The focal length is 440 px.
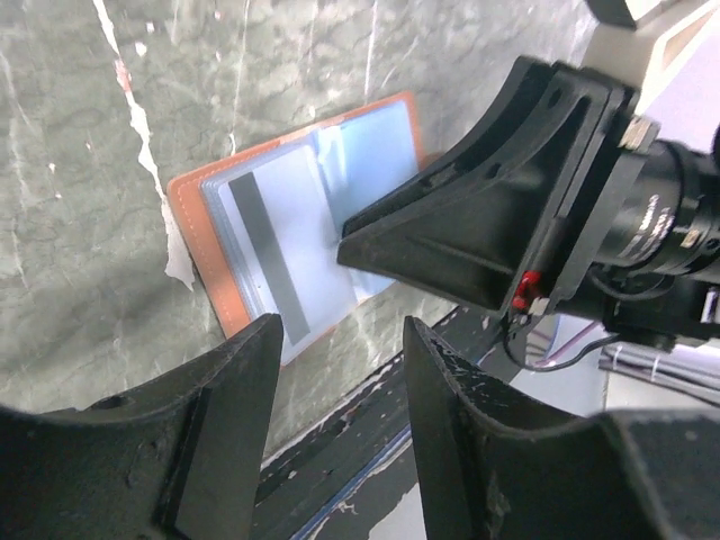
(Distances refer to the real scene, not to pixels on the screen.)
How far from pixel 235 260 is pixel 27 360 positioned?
8.1 centimetres

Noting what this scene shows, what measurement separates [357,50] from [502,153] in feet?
0.350

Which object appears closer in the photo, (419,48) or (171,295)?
(171,295)

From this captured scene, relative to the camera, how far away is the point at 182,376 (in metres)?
0.090

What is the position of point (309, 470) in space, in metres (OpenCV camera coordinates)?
(-0.029, 0.116, 0.257)

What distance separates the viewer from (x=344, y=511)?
0.278m

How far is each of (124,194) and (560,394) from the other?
59.8 cm

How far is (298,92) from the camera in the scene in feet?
0.683

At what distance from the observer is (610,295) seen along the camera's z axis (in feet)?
1.329

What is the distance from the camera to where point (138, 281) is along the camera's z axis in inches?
6.66

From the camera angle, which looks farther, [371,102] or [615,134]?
[371,102]

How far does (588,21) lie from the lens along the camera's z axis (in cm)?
45.8

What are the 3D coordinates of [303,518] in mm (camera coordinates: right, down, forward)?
(-33, 145, 258)

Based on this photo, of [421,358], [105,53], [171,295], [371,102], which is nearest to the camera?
[421,358]

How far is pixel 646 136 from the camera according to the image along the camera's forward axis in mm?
151

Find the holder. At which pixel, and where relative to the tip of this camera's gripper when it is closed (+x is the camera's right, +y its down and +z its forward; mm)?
(210, 239), offset (-64, -33, 36)

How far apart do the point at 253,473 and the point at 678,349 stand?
0.765 metres

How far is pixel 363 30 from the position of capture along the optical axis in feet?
0.759
